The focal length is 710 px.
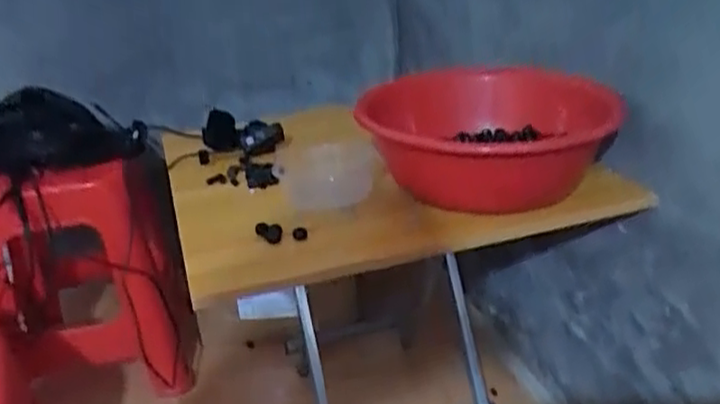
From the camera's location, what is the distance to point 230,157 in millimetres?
1080

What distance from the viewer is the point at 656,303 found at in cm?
94.6

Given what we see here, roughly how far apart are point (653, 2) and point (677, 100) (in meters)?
0.164

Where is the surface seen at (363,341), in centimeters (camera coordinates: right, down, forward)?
(0.6, 28.1, 142.2)

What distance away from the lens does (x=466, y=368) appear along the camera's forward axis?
52.41 inches

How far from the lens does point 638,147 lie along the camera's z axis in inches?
46.85

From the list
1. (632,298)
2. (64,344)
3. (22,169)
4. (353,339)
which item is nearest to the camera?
(632,298)

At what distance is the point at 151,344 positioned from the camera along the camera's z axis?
4.225 feet

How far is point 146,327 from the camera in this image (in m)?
1.264

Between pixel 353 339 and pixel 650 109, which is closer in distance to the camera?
pixel 650 109

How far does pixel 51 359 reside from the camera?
128.5 cm

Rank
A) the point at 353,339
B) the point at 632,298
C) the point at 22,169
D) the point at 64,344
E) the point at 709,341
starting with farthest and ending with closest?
the point at 353,339, the point at 64,344, the point at 22,169, the point at 632,298, the point at 709,341

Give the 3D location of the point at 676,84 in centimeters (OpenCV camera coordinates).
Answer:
(51.3, -19.1, 114.4)

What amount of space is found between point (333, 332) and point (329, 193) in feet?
1.620

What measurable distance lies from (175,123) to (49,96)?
0.692 feet

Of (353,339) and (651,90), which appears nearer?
(651,90)

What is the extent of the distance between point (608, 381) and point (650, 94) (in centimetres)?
48.6

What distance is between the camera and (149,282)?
1.214 m

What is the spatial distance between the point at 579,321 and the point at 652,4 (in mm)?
536

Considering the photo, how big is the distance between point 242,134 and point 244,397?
59.8 centimetres

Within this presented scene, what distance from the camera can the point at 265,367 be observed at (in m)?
1.430

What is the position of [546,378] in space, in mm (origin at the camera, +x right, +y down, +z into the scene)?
(390, 369, 1477)

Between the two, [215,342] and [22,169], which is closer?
[22,169]
